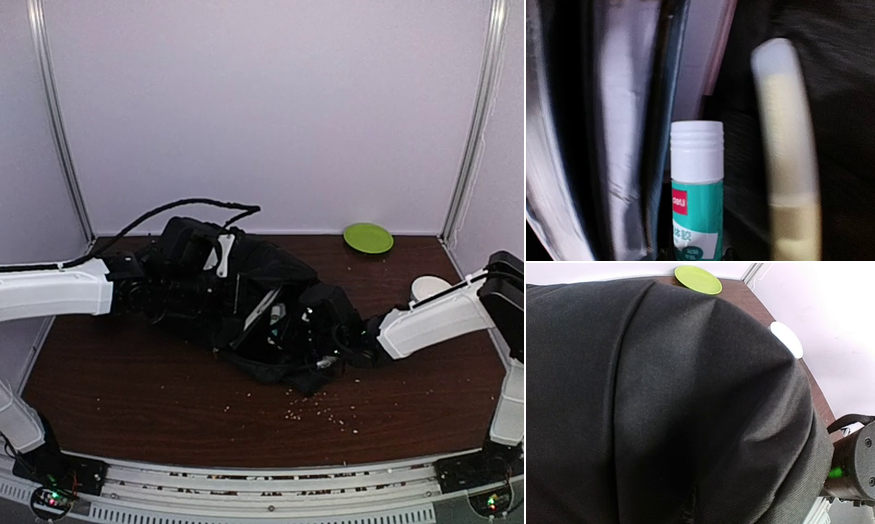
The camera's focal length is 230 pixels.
- Which is closer: the glue stick @ (696, 197), pixel (744, 204)?
- Should be the glue stick @ (696, 197).
- please estimate depth for pixel (696, 205)
Give it in meters.
- Looks like 0.074 metres.
- 0.04 metres — is pixel (704, 219) closer than that to the camera? Reply YES or NO.
- NO
- Compute the depth of pixel (696, 229) in camera coordinates. Give it in meters.
- 0.075 metres from the camera.
